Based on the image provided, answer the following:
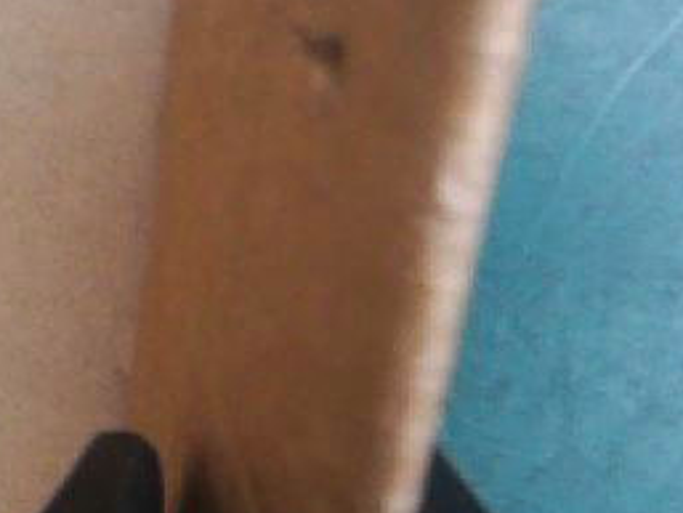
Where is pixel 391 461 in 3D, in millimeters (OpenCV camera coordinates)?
(3, 13, 83)

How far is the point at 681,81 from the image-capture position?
6.74 inches

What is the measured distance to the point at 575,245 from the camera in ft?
0.582

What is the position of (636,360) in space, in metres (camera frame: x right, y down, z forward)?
(0.039, 0.014, 0.181)

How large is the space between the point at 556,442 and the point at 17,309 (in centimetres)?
7.7

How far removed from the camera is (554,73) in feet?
0.562

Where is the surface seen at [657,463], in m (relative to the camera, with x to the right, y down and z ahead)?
(0.043, 0.028, 0.185)

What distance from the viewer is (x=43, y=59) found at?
0.172m

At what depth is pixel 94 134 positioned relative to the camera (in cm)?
17.5

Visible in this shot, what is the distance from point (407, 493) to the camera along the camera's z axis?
0.084 m

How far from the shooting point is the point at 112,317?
181mm

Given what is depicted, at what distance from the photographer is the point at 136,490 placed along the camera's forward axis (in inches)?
4.16

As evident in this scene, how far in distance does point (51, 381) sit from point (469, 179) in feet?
0.396

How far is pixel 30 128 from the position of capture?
175 mm

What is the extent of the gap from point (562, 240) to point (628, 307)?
1.3 cm

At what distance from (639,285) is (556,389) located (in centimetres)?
1.8

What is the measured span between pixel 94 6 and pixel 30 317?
1.75 inches
